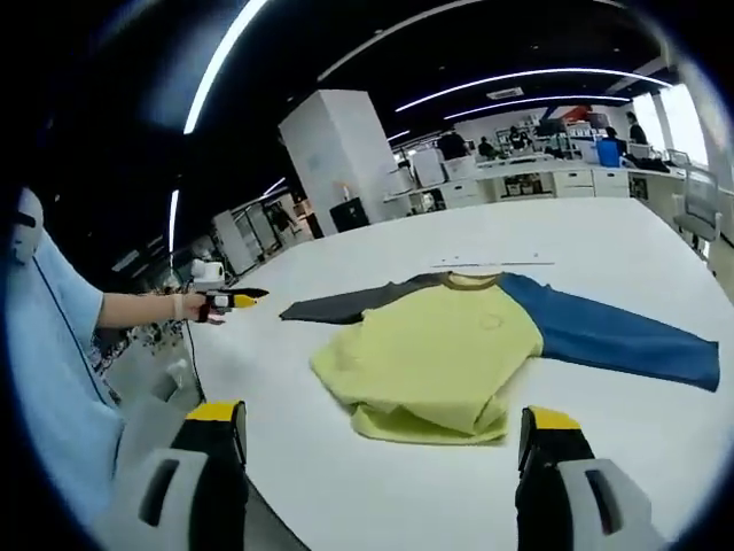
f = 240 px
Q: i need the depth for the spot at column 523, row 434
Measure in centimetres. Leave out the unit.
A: 8.1
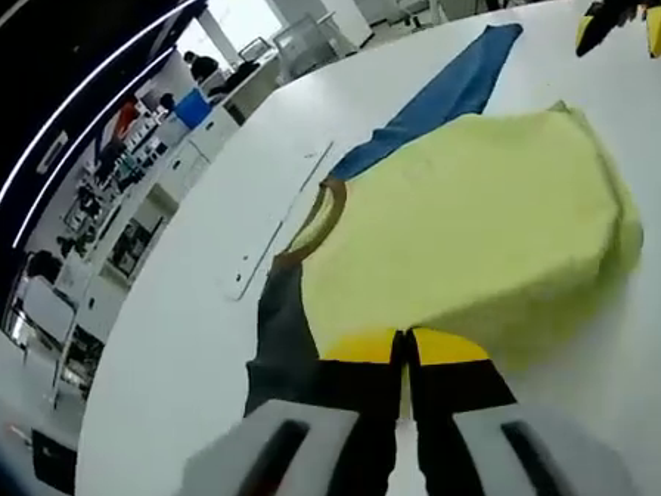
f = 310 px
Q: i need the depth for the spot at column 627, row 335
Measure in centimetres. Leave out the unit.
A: 11.9
